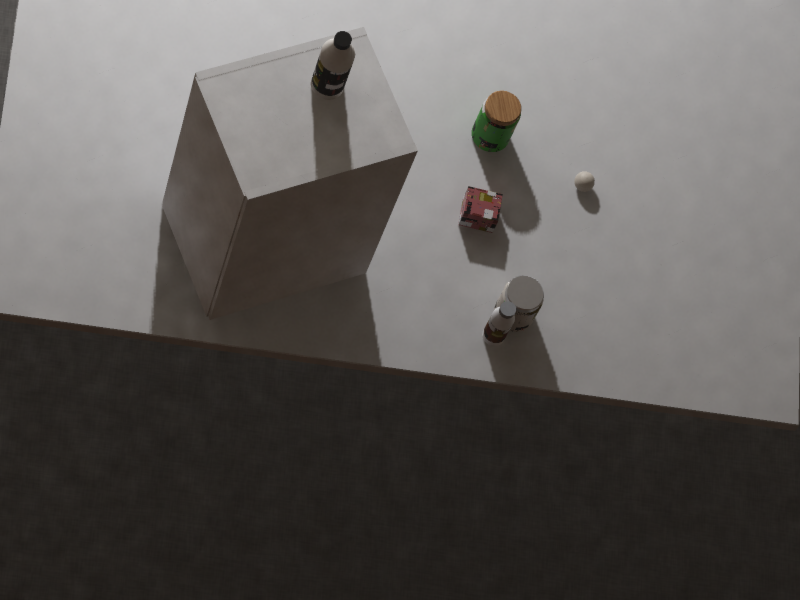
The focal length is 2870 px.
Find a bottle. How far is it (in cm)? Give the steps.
Pixel: (333, 66)
Edge pixels: (318, 59), (349, 70)
Size in pixels = √((349 − 318)² + (70 − 59)²) = 33 px
Real size ≈ 5.6 cm
Distance from the camera = focal length × real size / size in pixels = 2870 × 5.6 / 33 = 487.0 cm
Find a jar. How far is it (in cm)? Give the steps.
Pixel: (523, 300)
Edge pixels: (502, 292), (537, 313)
Size in pixels = √((537 − 502)² + (313 − 292)²) = 41 px
Real size ≈ 7.8 cm
Distance from the camera = focal length × real size / size in pixels = 2870 × 7.8 / 41 = 546.0 cm
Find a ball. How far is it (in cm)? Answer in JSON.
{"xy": [584, 181], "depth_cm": 556.6}
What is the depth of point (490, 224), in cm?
549.4
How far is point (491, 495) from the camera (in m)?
6.254
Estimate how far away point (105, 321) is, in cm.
530.3
